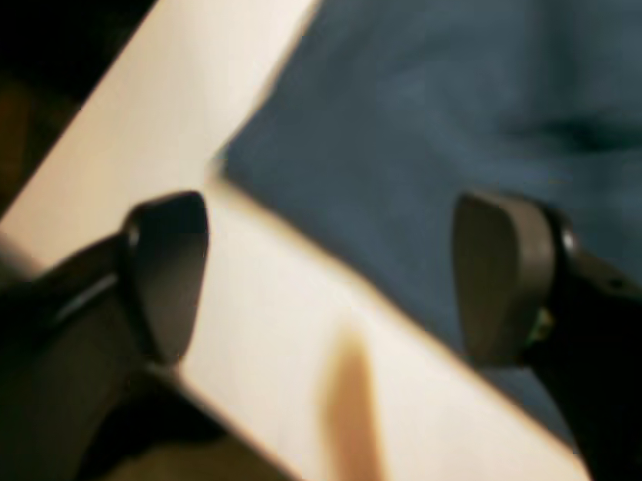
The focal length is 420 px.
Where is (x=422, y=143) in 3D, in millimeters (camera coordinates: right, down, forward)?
(52, -49, 210)

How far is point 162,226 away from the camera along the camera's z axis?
85 millimetres

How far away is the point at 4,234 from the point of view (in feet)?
0.79

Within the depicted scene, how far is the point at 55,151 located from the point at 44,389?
0.22 metres

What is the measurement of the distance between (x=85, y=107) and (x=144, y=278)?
214 millimetres

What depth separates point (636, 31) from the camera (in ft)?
0.66

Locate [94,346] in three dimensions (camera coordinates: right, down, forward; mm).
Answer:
(-38, 18, 72)

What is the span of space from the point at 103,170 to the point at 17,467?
0.679 ft

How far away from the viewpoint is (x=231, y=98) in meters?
0.23

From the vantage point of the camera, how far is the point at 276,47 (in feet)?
0.77

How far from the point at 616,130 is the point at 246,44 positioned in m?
0.20

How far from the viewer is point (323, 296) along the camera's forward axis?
208 mm

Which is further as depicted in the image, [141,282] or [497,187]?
[497,187]

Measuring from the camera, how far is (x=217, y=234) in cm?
22.1

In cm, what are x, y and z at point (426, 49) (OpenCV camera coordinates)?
(5.6, -10.1, 22.0)

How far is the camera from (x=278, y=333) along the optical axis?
208 millimetres

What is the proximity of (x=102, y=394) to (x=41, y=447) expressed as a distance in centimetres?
1.3

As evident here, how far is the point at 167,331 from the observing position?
8.6 cm

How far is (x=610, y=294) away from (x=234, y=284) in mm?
177

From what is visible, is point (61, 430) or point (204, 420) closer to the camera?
point (61, 430)

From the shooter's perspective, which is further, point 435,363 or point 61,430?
point 435,363
